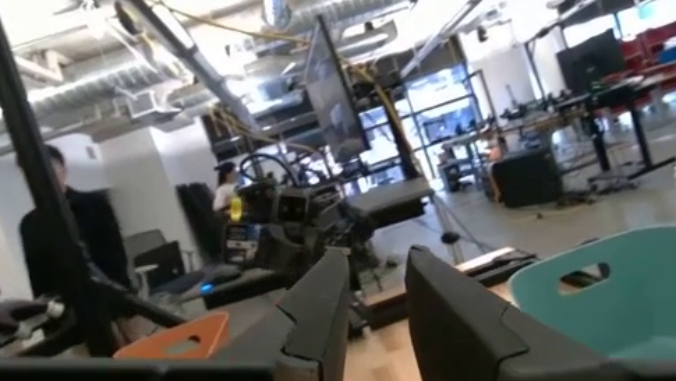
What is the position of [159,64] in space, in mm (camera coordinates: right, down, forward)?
(-1787, -1256, 4498)

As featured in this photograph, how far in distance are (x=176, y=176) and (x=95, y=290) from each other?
4892 millimetres

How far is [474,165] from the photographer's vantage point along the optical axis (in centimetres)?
583.9

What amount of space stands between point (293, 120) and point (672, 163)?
13.408 feet

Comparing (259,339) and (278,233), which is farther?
(278,233)

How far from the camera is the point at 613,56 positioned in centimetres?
421.4

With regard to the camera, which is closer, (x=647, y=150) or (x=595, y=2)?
(x=647, y=150)

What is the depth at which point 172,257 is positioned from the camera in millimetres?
4537

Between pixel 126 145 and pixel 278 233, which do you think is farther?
pixel 126 145

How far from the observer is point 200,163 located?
543.1 centimetres

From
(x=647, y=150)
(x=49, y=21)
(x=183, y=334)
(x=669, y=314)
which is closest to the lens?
(x=669, y=314)

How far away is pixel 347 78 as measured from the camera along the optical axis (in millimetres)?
1193

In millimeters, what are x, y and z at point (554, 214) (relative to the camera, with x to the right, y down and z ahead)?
(2057, 226, 4293)

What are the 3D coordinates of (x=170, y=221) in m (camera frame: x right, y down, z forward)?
(-1.964, 0.359, 5.298)

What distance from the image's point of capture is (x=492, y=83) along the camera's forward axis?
18.550ft

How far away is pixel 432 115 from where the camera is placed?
5.86m

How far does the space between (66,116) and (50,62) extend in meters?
0.77

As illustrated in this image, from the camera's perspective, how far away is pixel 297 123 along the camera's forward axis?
5.57 meters

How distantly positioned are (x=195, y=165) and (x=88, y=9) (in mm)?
2148

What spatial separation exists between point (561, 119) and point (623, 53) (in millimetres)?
830

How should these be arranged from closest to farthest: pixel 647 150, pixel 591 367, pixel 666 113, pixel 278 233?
pixel 591 367 < pixel 278 233 < pixel 647 150 < pixel 666 113

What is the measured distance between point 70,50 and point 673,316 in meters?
4.87

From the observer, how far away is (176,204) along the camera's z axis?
5321mm
